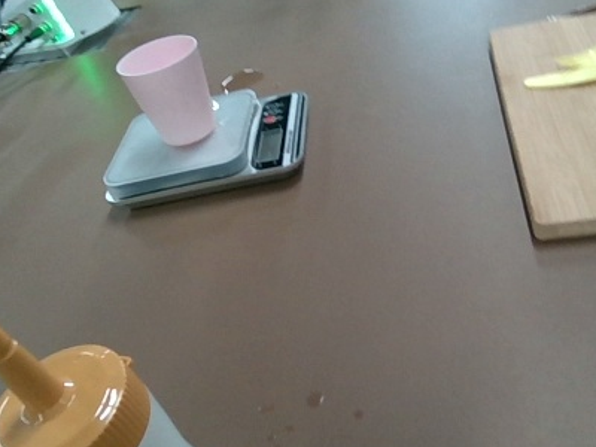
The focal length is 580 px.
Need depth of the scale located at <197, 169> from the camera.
approx. 21.5 in

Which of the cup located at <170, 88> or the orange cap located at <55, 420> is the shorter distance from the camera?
the orange cap

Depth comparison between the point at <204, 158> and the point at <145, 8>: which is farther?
the point at <145, 8>

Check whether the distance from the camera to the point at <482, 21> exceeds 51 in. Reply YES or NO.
NO

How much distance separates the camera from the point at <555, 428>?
approx. 11.8 in

